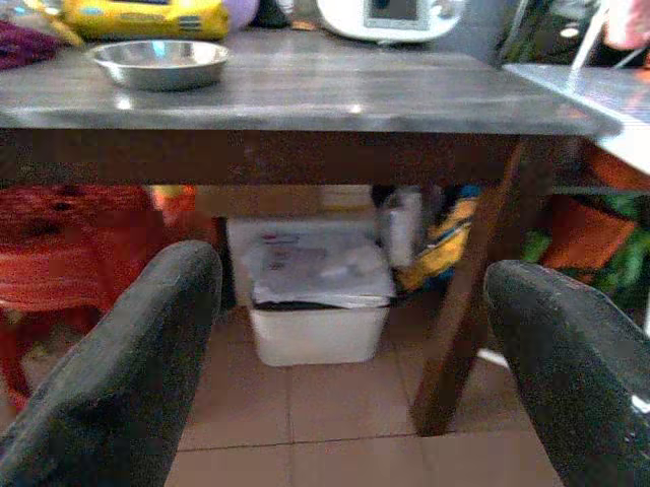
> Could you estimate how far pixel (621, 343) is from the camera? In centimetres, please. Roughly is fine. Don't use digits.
seven centimetres
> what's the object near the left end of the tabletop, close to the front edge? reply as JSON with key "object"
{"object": "shallow round metal bowl"}
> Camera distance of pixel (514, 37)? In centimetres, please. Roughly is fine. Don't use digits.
ninety-six centimetres
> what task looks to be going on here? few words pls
unclear, maybe approaching the table
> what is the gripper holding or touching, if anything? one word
nothing
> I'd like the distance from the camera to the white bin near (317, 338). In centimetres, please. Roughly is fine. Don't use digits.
ninety-nine centimetres
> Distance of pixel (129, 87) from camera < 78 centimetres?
yes
